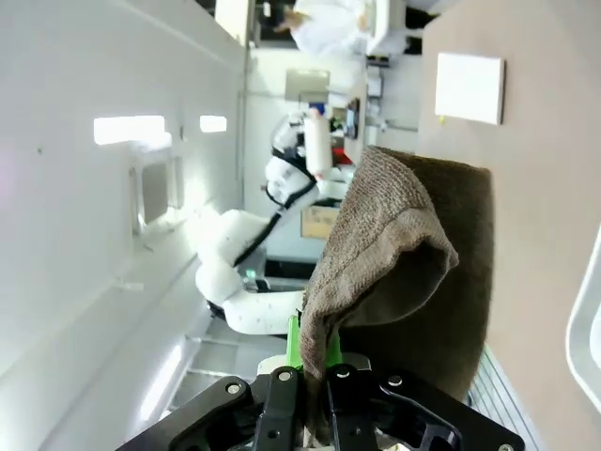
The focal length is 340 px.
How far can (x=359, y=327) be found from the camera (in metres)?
0.14

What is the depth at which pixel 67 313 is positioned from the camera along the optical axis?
1783mm

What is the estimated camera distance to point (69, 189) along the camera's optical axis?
5.892 ft

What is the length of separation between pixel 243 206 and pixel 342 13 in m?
4.41

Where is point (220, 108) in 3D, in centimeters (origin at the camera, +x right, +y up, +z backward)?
(-114.1, 175.9, -457.6)

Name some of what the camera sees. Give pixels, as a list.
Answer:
- cloth (404, 272)

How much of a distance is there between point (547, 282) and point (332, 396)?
0.38 meters

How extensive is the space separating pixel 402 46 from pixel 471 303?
2.09 metres

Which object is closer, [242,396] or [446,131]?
[242,396]

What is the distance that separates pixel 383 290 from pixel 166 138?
3377 millimetres

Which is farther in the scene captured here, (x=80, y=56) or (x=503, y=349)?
(x=80, y=56)

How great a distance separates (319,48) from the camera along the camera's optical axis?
2003 millimetres

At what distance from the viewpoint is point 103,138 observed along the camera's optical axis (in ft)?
6.89

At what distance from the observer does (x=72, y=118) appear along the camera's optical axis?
67.97 inches

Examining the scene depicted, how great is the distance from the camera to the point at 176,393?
314.9 centimetres

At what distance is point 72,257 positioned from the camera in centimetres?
186.0

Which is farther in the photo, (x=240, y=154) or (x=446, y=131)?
(x=240, y=154)

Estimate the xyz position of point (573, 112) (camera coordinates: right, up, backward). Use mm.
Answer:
(308, 136, -282)
